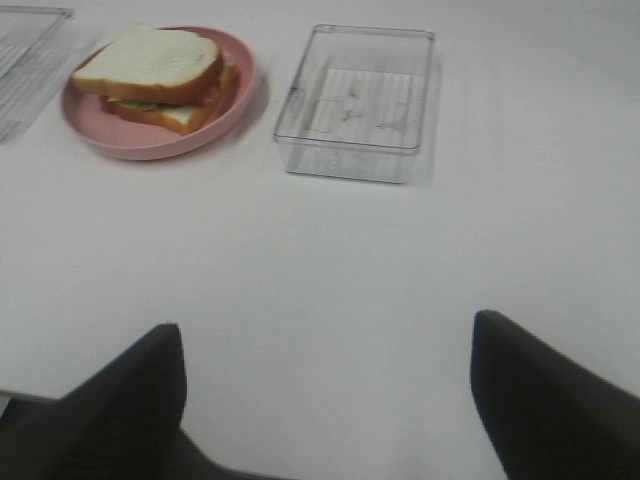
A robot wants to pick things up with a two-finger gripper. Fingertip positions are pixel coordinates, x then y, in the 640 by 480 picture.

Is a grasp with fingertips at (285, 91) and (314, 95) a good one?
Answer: Yes

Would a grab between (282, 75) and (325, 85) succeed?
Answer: Yes

